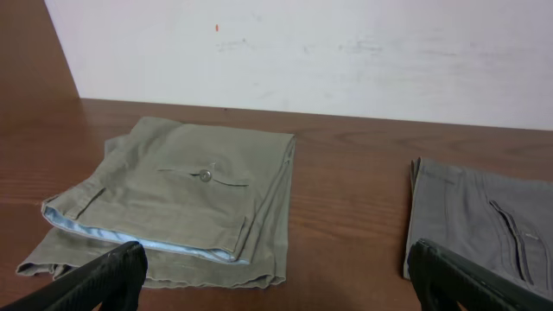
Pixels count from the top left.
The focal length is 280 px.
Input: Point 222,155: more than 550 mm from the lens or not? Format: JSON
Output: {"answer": false}
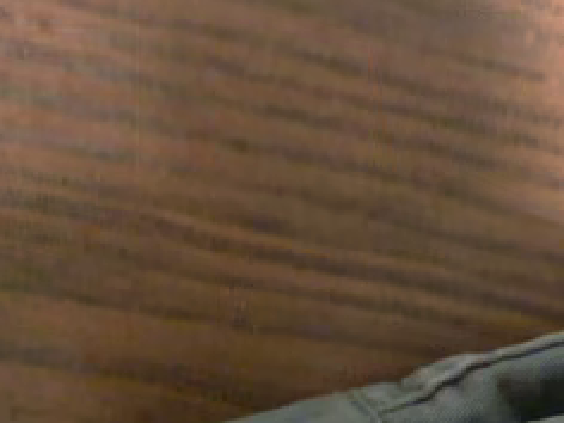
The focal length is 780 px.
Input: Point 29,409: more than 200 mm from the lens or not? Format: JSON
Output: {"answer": false}
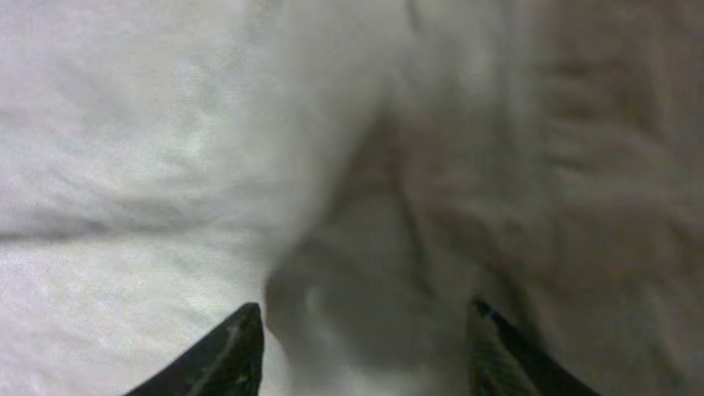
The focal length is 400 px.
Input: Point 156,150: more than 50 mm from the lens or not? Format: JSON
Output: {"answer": true}
